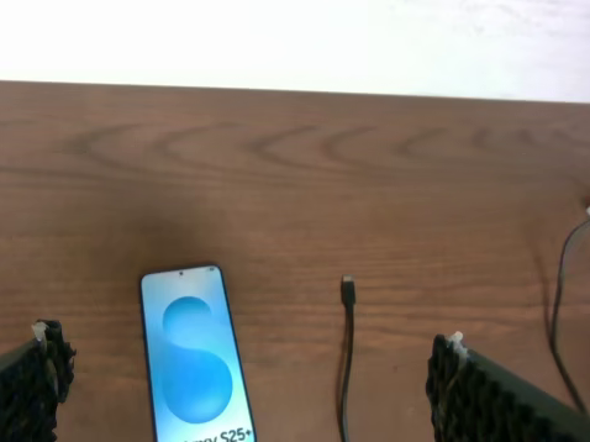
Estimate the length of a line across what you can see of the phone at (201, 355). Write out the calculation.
True size: about 7.4 cm
Edges: (147, 362), (237, 352)
Apparent size = sqrt((237 - 147)^2 + (362 - 352)^2) = 91 px
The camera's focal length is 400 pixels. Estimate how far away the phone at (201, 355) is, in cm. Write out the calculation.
Distance = focal length * true size / apparent size = 400 * 7.4 / 91 = 32.5 cm
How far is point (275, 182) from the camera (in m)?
0.455
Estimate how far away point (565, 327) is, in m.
0.427
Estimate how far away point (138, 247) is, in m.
0.380
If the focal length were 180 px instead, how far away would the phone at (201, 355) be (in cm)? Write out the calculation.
Distance = focal length * true size / apparent size = 180 * 7.4 / 91 = 14.6 cm
